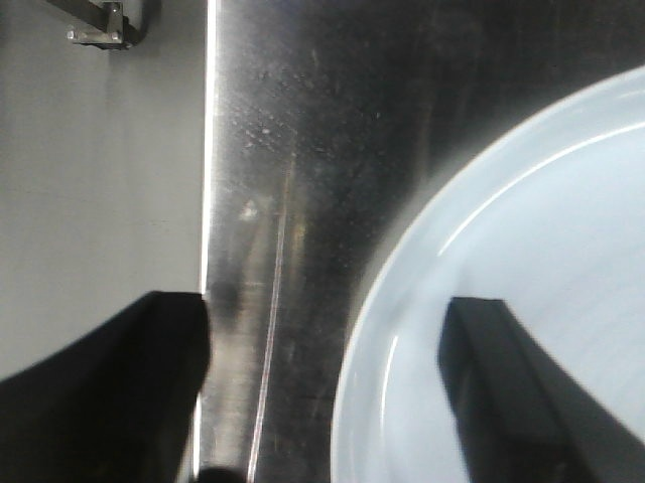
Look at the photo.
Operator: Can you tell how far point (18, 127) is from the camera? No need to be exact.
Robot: About 106 cm.
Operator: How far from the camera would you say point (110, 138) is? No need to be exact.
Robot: About 103 cm.
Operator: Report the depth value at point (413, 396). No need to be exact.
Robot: About 14 cm.
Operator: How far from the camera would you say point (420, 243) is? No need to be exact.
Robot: About 13 cm.
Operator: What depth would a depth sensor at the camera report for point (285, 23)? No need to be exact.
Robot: About 14 cm.
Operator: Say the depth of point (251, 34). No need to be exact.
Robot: About 14 cm.
